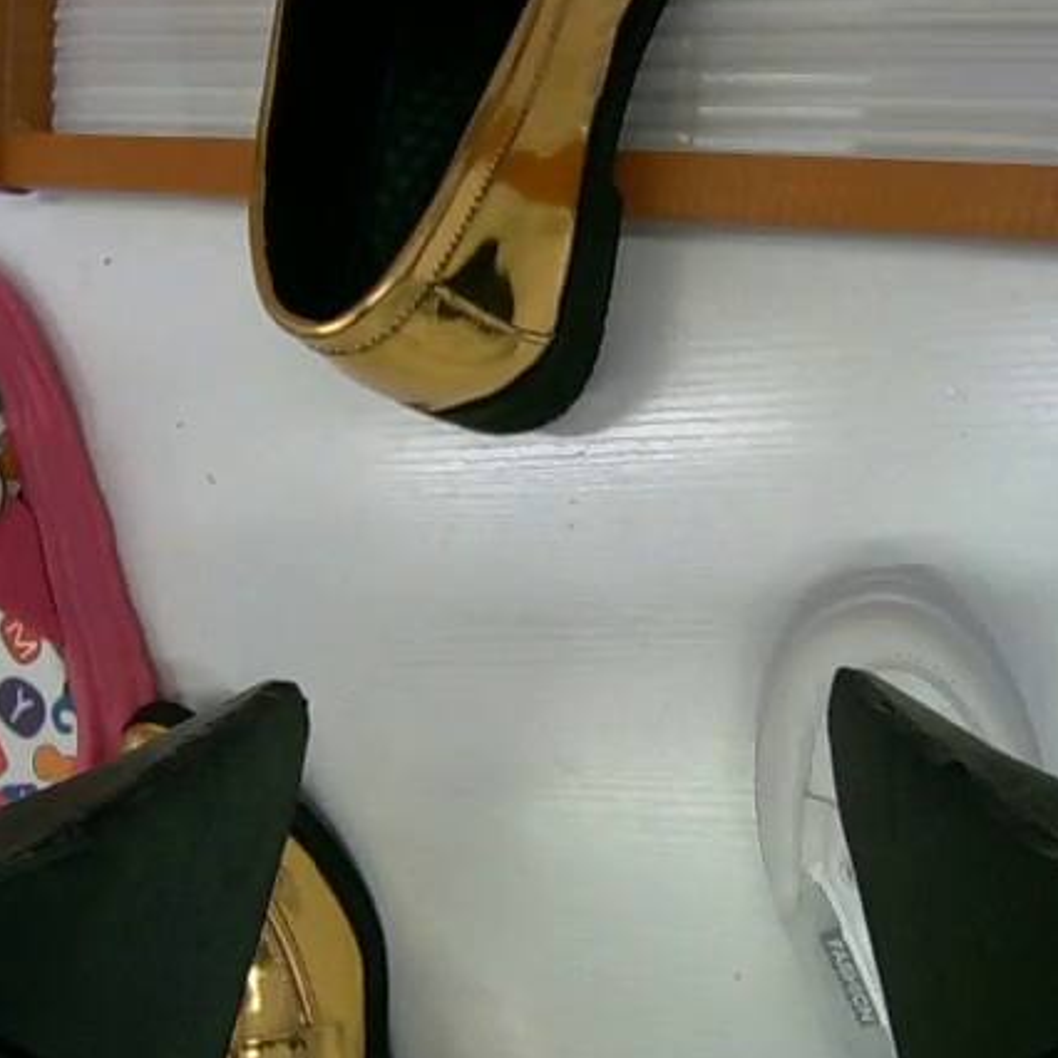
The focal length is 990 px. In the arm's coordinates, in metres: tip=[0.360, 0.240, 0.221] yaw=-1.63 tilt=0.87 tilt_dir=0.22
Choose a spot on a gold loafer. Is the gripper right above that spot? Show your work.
Gold loafer: pixel (470, 301)
Spot straight below the gripper: (767, 600)
Offset right in the picture: about -0.056 m
Offset up in the picture: about 0.083 m
Picture right, in the arm's axes = (cos(yaw), sin(yaw)) = (cos(-1.63), sin(-1.63)) = (-0.059, -0.998)
Picture up, in the arm's axes = (-sin(yaw), cos(yaw)) = (0.998, -0.059)
Move = offset right * picture right + offset up * picture up = -0.056 * (-0.059, -0.998) + 0.083 * (0.998, -0.059) = (0.086, 0.051) m
Target = tip + move = (0.360, 0.240) + (0.086, 0.051) = (0.446, 0.291) m
Distance to move = sqrt(0.086^2 + 0.051^2) = 0.100 m
Lined up (within 0.02 m)? 0.100 >= 0.02, so no
